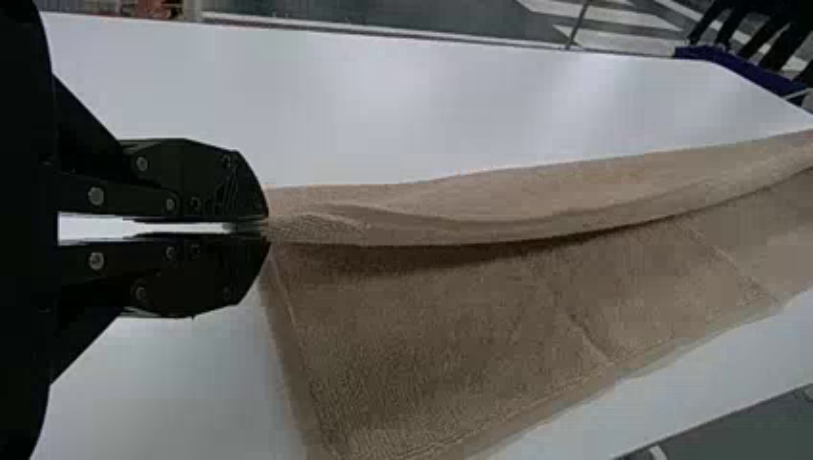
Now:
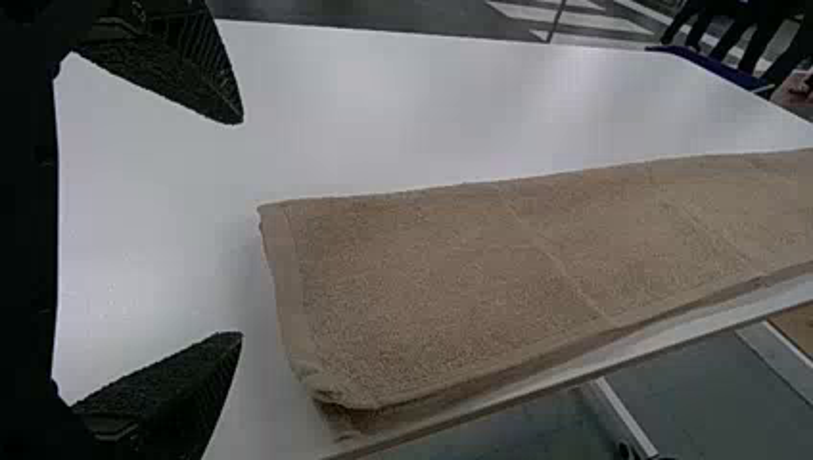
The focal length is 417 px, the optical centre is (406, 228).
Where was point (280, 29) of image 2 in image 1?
[296, 31]
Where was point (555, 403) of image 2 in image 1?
hidden
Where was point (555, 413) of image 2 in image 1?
hidden
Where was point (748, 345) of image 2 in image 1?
hidden
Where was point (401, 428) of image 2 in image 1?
out of view
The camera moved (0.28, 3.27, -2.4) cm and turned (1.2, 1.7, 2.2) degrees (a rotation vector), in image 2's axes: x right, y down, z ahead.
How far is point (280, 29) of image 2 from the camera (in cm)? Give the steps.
In image 1: (296, 31)
Lens distortion: small
Corrected for the turn = (296, 31) rotated by (-1.2, -1.7, -2.2) degrees = (276, 45)
Disparity in y = 45 − 29 = 16 px
Pixels from centre = 45 − 228 = -183 px
Depth = (focal length × move down − pixels from centre × move ahead) / disparity = (417 × 3.27 − (-183) × (-2.4)) / 16 = (1363.59 − 439.2) / 16 = 924.39 / 16 = 57.8 cm
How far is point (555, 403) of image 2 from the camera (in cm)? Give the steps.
In image 1: hidden, so can't triangulate
Depth ≈ 110.6 cm
